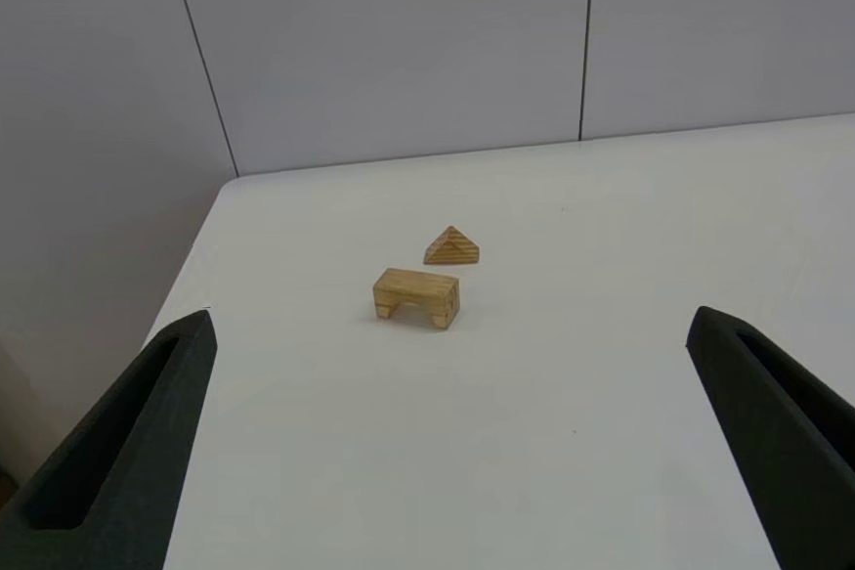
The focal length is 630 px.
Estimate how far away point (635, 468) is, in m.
0.37
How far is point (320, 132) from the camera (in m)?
0.71
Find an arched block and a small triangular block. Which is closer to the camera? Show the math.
Arched block: pixel (416, 297), depth ≈ 47.6 cm
Small triangular block: pixel (451, 247), depth ≈ 54.9 cm
Comparison: 47.6 < 54.9
Answer: arched block
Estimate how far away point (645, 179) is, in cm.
62.8
